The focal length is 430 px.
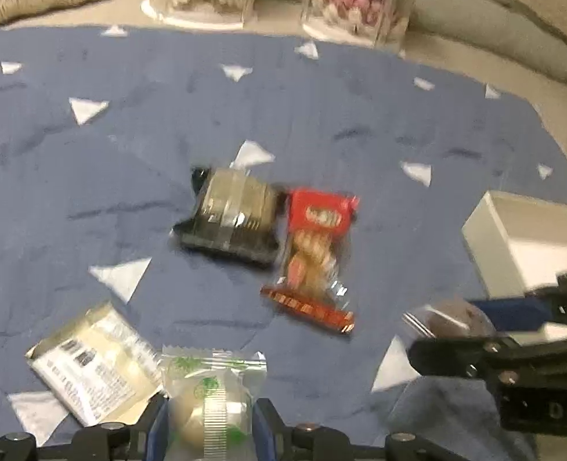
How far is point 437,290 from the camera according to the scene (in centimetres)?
33.9

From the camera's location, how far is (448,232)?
0.392 meters

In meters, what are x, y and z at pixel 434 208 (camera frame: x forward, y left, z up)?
(0.410, -0.148, 0.026)

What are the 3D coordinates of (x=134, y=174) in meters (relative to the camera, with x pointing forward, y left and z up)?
(0.338, 0.119, 0.048)

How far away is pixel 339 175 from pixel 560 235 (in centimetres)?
27.0

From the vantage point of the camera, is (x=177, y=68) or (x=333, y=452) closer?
(x=333, y=452)

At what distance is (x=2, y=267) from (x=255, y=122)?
0.278 meters

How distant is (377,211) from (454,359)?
0.738 ft

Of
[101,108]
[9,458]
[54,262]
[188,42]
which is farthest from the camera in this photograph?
[188,42]

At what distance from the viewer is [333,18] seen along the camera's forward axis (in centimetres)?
68.2

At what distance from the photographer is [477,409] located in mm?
273

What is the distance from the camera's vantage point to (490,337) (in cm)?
16.5

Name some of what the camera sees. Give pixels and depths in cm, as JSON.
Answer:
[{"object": "green-printed sweet", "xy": [209, 409], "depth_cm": 13.3}]

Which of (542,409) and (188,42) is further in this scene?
(188,42)

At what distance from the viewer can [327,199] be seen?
349 mm

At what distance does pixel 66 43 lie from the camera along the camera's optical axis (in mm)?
459

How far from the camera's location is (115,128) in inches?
14.69

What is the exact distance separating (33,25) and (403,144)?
1.777ft
